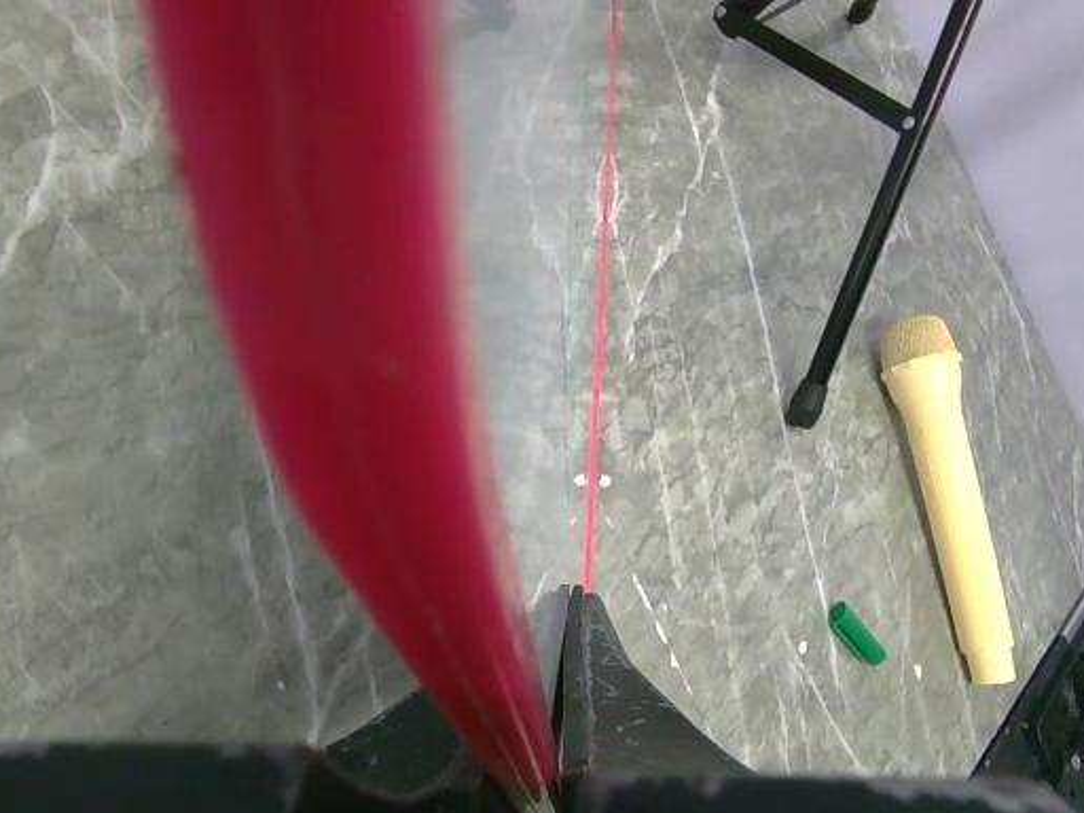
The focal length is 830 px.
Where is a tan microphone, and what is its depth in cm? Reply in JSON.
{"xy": [922, 360], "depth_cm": 51.1}
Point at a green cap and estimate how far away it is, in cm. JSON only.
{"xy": [847, 625], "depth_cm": 44.4}
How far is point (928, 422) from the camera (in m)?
0.516
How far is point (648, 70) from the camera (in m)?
0.472
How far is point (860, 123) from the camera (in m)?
0.633
